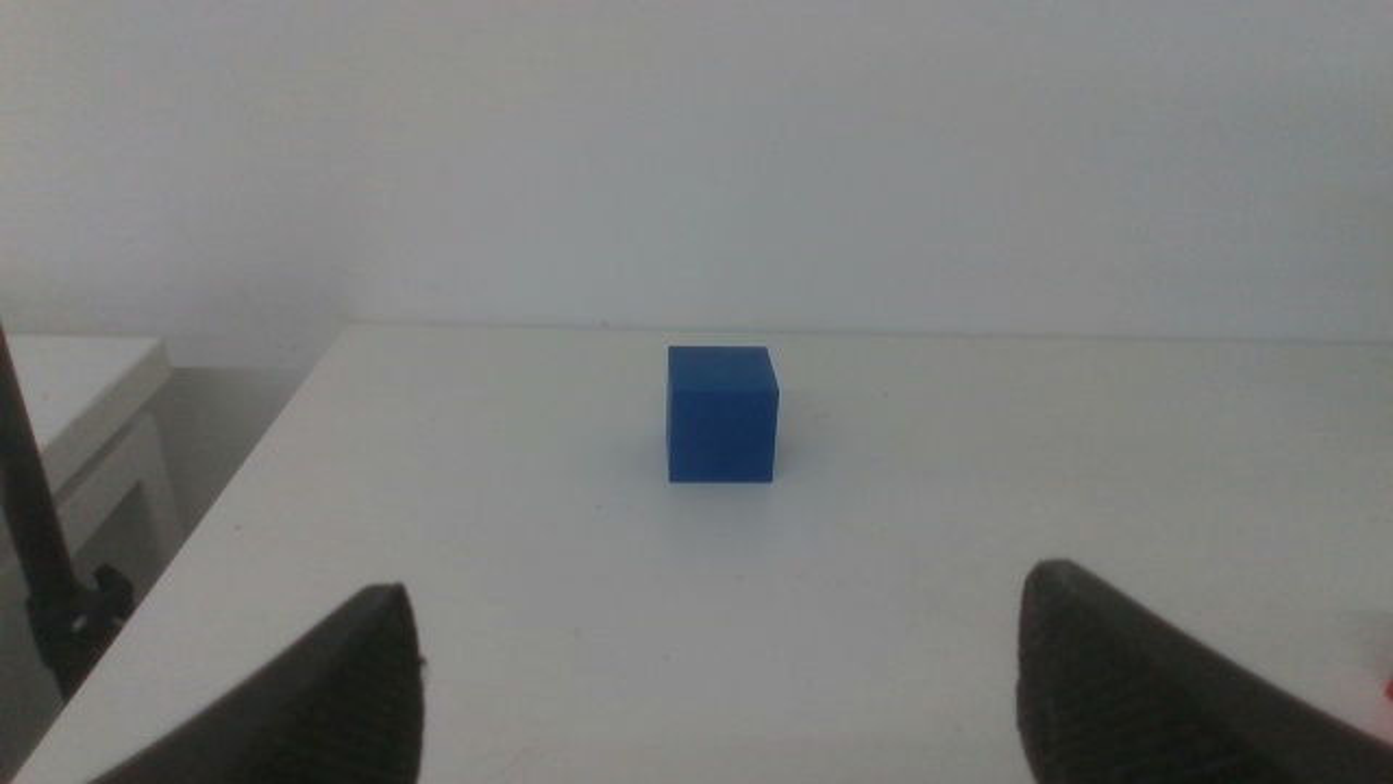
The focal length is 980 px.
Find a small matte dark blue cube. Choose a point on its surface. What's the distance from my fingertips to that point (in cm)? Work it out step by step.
Where the fingertips would meet: at (728, 649), depth ≈ 11.9 cm
Small matte dark blue cube: at (723, 388), depth ≈ 46.5 cm
Forward = object depth - fingertip depth = 46.5 - 11.9 = 34.6 cm
Right of the fingertips ≈ 0.9 cm
Down from the fingertips ≈ -3.3 cm
Distance = √(forward² + right² + down²) = √(34.6² + 0.9² + (-3.3)²) = 34.8 cm
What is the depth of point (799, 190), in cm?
61.0
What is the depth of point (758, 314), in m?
0.648
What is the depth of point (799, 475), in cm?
49.9
